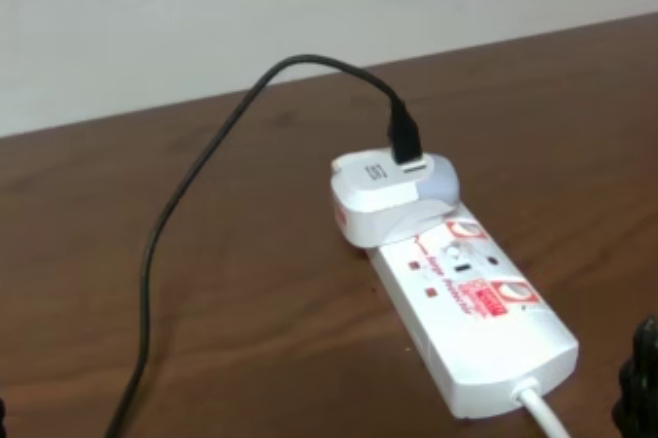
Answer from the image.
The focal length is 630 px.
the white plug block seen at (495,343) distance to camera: 281 mm
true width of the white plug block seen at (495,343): 63 mm
